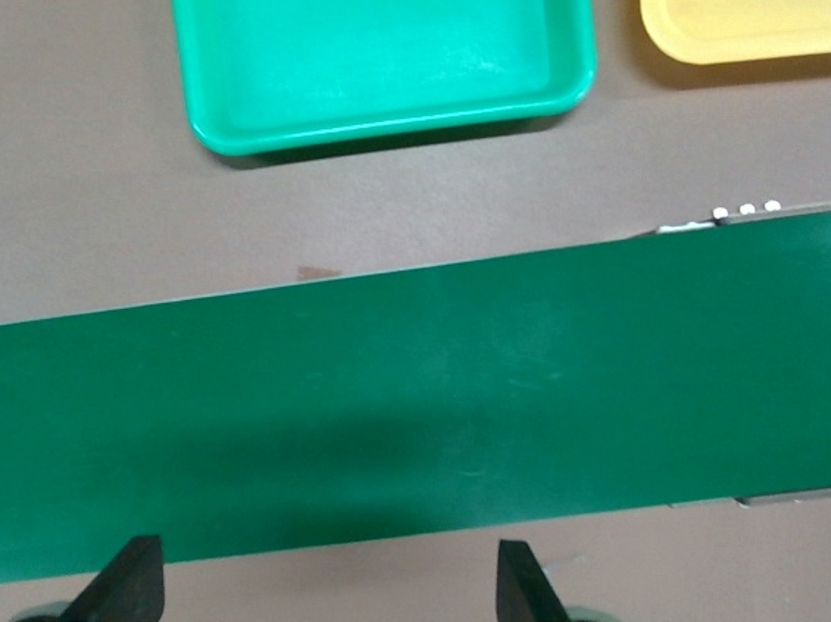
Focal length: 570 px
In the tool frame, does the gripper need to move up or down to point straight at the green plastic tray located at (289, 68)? It's up in the gripper's frame.
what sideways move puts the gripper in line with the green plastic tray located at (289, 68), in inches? From here, 1.7 inches to the left.
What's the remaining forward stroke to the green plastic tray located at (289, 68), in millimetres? 234 millimetres.
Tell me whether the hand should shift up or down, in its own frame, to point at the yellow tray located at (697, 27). You'd move up.
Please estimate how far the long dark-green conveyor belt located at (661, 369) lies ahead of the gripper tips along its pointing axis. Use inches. It's 5.8 inches.
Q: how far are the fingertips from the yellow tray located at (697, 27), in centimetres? That's about 39.5 centimetres.
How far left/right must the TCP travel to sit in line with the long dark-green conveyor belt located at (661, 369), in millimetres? About 169 millimetres to the right.
